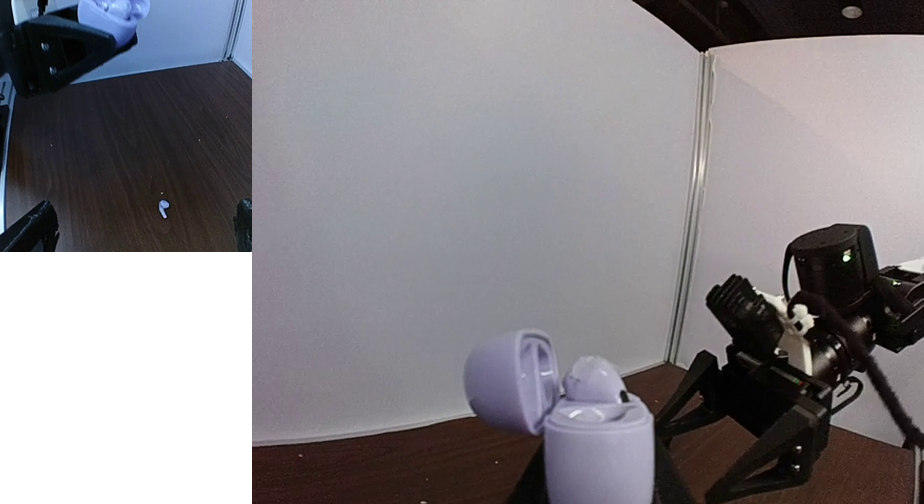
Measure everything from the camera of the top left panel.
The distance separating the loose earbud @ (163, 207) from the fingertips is 295 mm.
